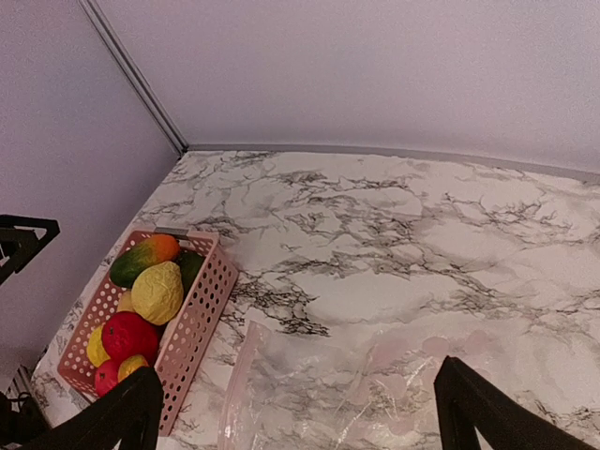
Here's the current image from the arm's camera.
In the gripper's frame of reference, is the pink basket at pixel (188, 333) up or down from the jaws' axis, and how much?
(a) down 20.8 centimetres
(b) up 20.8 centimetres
(a) down 20.8 centimetres
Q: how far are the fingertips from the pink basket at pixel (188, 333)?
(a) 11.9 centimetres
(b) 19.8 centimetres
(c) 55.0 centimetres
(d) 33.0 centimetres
(d) 33.0 centimetres
